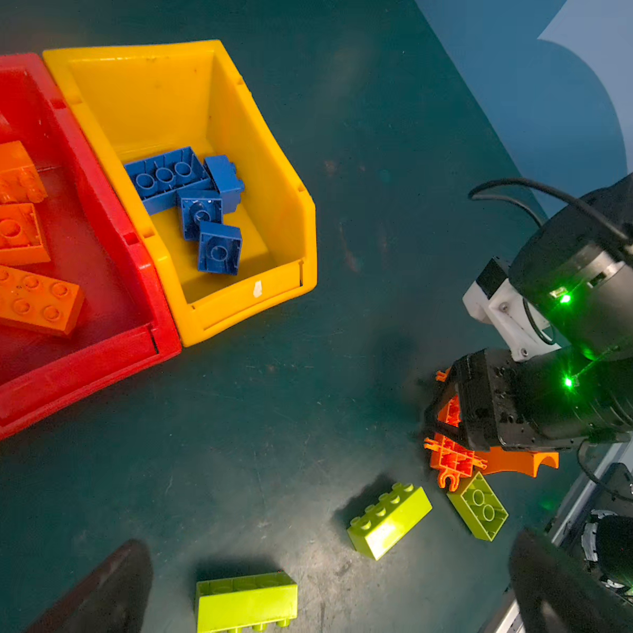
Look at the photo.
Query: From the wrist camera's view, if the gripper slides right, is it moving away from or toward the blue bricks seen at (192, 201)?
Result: away from
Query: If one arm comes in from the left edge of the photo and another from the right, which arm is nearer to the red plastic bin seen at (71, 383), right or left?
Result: left
